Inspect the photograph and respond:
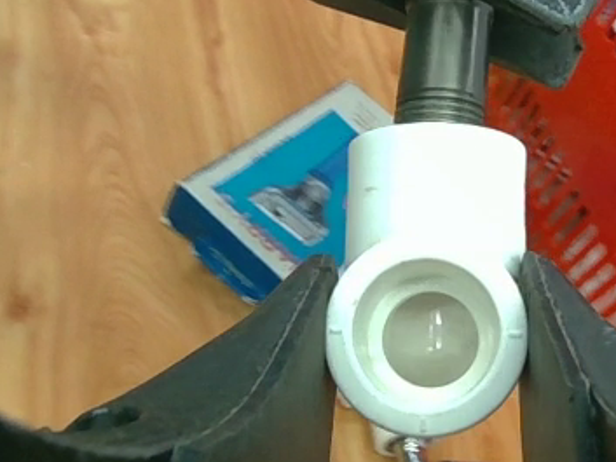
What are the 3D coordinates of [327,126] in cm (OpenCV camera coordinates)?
(1.6, -7.4, 53.3)

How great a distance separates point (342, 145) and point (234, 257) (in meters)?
0.130

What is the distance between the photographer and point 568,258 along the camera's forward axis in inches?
18.73

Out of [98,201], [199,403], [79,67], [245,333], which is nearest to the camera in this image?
[199,403]

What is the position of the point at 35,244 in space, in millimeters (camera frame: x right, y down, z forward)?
(-144, 7, 432)

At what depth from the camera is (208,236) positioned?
45.2 centimetres

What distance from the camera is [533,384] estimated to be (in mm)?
111

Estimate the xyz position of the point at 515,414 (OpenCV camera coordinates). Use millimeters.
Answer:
(137, 121, 484)

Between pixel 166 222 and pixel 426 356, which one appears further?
pixel 166 222

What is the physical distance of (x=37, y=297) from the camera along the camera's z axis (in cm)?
41.5

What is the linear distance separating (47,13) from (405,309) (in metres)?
0.475

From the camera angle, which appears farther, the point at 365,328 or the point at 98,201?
the point at 98,201

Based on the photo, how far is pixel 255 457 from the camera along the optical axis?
82 mm

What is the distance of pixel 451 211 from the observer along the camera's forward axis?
14.1 cm

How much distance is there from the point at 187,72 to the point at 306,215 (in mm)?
158

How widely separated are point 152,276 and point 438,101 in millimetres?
320

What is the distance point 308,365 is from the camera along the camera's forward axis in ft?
0.371

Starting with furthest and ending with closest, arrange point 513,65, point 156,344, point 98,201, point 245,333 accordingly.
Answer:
point 98,201 > point 156,344 > point 513,65 > point 245,333

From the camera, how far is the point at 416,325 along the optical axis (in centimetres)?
13.9

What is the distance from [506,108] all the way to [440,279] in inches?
17.55

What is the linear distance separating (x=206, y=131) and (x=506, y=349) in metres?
0.424

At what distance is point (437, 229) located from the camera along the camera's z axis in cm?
14.1

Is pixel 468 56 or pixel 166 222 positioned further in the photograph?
pixel 166 222
